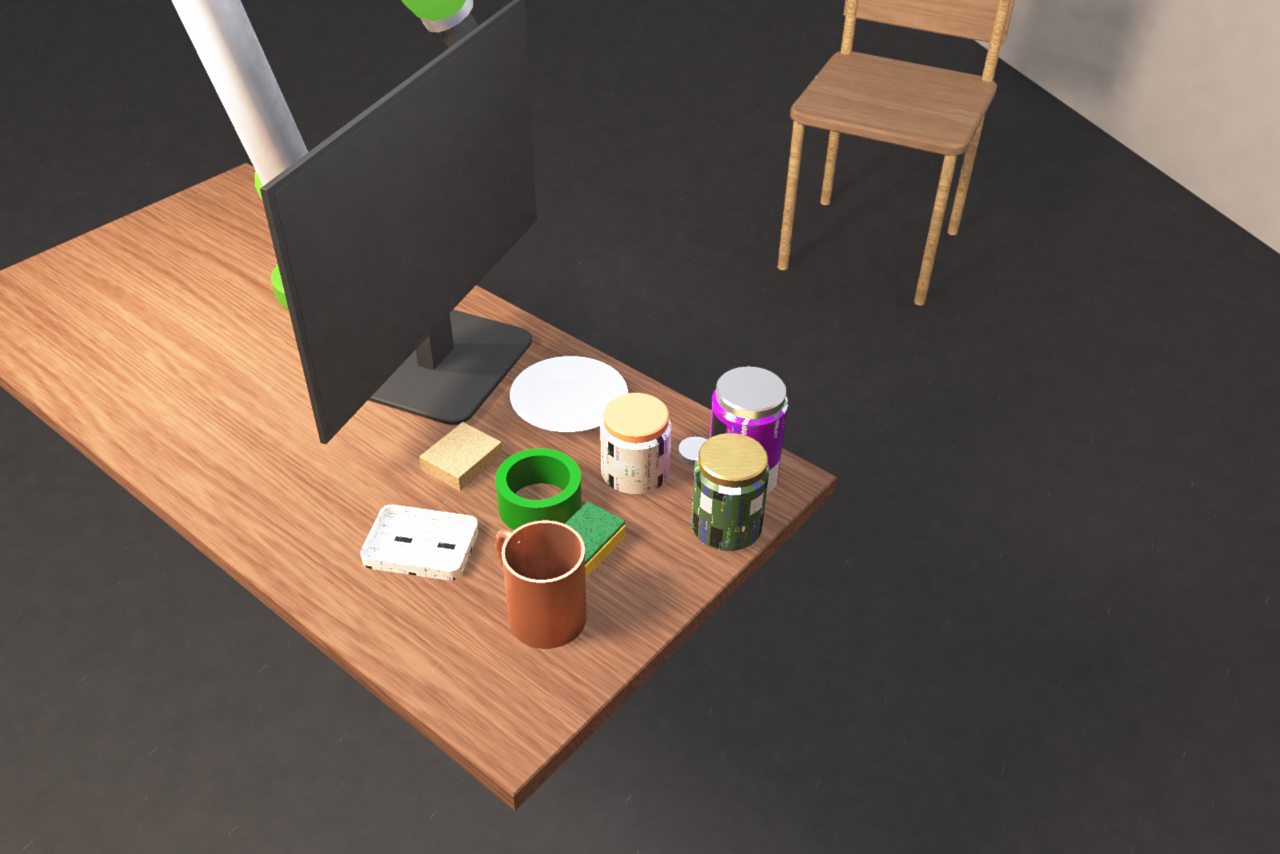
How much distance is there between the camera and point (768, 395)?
1.30 m

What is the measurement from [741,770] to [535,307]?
55.80 inches

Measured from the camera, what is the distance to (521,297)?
296.5 centimetres

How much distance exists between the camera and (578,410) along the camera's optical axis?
1.50 m

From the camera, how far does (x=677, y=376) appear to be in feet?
8.95

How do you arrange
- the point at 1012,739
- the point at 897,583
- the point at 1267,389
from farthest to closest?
1. the point at 1267,389
2. the point at 897,583
3. the point at 1012,739

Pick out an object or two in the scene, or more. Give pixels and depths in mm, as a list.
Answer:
- tray (420, 542): 1320 mm

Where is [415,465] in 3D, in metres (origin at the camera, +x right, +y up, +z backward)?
(-0.283, -0.049, -1.422)

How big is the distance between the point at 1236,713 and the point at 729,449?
132.3 centimetres

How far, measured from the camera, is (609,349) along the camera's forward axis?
2.80 m

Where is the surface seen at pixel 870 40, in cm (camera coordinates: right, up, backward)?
(86.5, 145.1, -423.5)

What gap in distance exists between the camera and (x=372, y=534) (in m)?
1.31

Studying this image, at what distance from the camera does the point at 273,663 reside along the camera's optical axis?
6.839ft

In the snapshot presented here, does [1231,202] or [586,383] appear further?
[1231,202]

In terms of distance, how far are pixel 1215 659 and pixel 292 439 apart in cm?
171.8

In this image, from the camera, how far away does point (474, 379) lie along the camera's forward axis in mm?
1535

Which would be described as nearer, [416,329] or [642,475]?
[642,475]

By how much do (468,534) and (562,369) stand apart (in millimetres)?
317
